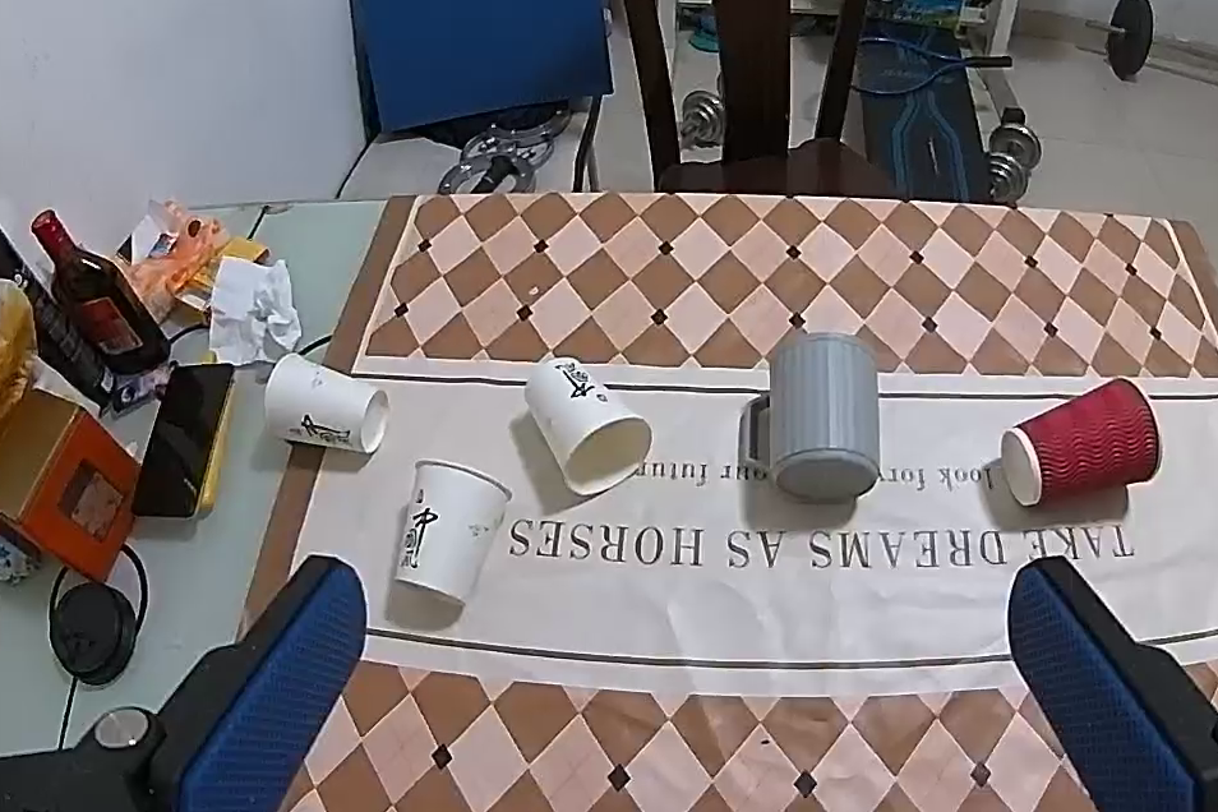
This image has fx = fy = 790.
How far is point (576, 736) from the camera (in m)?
0.467
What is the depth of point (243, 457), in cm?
60.0
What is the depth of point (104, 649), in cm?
45.8
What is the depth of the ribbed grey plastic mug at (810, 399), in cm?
57.7
